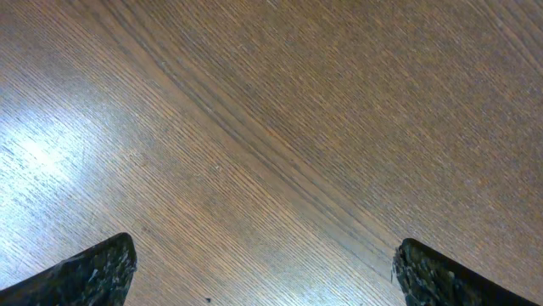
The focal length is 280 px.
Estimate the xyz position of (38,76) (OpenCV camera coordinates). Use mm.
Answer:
(-164, -54, 191)

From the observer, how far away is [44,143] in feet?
0.65

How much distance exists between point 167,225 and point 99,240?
0.06 m

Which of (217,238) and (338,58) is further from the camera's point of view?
(217,238)

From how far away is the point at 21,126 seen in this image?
0.644 ft

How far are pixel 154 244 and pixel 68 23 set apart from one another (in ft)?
0.54

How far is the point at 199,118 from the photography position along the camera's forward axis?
0.624 ft

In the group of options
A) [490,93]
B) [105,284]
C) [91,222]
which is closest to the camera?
[105,284]

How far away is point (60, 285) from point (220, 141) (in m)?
0.14

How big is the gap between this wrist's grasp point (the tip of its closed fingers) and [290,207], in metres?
0.10

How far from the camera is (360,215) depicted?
0.639ft

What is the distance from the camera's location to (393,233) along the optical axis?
0.642 feet

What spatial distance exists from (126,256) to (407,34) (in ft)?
0.64

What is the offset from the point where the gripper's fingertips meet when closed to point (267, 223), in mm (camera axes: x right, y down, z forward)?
(-2, 17, 104)

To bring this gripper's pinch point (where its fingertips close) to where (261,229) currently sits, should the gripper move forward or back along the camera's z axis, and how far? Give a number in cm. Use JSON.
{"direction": "forward", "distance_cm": 10.4}

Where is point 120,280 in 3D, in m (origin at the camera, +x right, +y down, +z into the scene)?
(-0.047, 0.039, 0.085)

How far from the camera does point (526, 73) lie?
177 millimetres

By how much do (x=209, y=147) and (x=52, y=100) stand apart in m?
0.12

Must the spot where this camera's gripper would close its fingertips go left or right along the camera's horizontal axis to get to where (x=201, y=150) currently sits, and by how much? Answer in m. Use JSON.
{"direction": "left", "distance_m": 0.049}

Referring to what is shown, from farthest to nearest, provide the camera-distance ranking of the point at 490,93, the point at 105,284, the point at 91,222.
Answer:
the point at 91,222, the point at 490,93, the point at 105,284

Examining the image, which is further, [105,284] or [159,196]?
[159,196]

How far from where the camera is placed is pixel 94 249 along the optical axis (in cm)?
7.9

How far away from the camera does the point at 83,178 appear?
200 mm

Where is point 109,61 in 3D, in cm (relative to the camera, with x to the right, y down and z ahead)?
(-11.2, -6.3, 18.7)

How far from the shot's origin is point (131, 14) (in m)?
0.18

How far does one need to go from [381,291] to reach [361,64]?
16.3cm

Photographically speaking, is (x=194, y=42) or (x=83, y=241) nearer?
(x=194, y=42)
